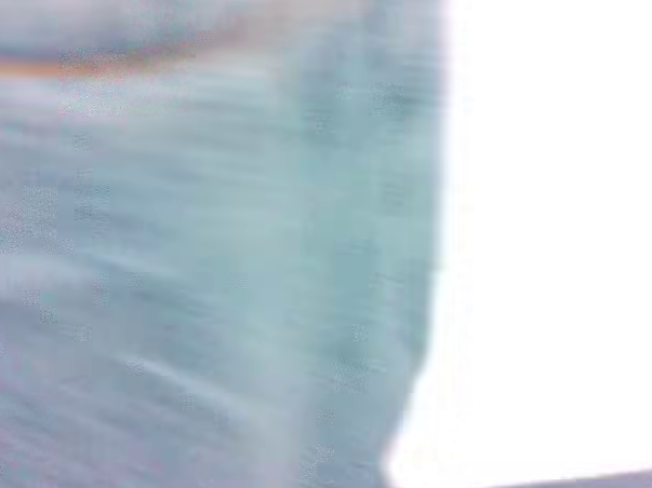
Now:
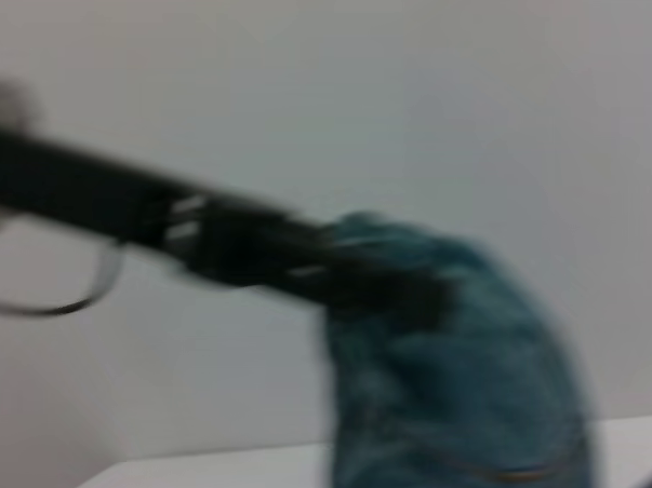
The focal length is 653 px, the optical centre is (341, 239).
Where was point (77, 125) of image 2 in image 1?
out of view
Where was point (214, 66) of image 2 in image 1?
out of view
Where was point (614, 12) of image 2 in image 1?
out of view
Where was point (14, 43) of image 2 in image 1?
out of view
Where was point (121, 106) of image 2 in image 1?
out of view
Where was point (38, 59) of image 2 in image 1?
out of view
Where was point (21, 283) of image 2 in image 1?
out of view
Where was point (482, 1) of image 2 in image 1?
out of view
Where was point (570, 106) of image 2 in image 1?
out of view
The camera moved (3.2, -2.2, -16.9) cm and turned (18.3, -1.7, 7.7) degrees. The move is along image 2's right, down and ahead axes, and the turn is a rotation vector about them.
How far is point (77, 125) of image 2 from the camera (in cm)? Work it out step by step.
In image 1: out of view, so can't triangulate
Depth by eye ~ 63.0 cm
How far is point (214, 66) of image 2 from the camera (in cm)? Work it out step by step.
In image 1: out of view, so can't triangulate
Depth by eye ~ 52.9 cm
